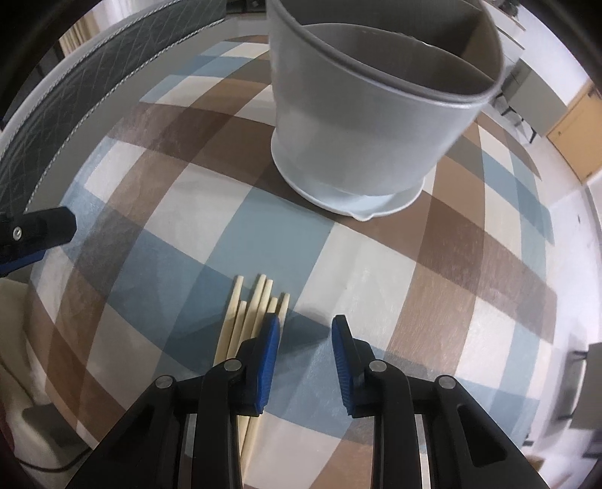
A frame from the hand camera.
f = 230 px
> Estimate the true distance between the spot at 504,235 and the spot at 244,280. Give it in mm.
The direct distance between the spot at 504,235 and the spot at 244,280 works out to 234 mm.
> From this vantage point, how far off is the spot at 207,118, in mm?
The estimated depth of the spot at 207,118 from the camera is 173 mm.
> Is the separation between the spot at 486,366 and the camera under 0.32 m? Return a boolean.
True
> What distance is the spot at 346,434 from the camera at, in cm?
The distance from the camera to the spot at 346,434 is 11.3 cm.
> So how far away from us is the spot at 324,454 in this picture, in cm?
Seen from the camera, the spot at 324,454 lies at a depth of 10.8 cm.
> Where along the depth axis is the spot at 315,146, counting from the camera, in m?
The range from the camera to the spot at 315,146 is 0.098 m.
